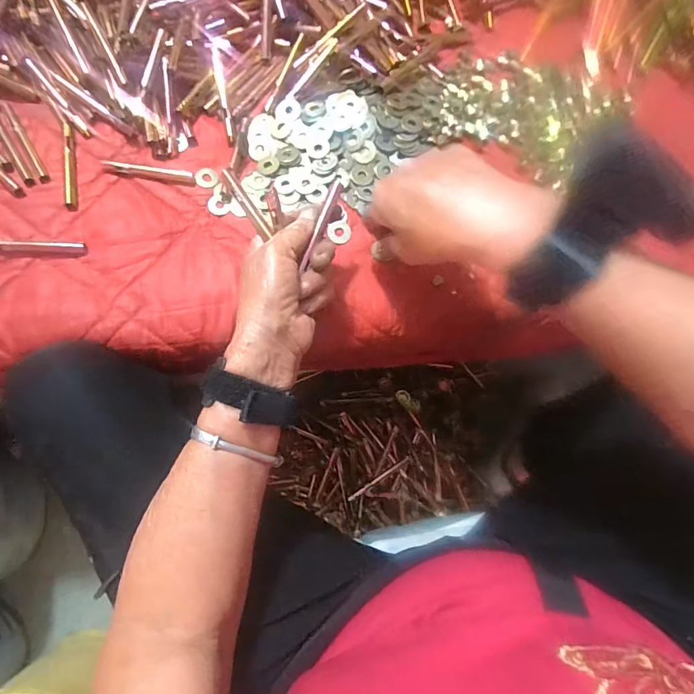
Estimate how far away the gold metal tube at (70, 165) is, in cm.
40.8
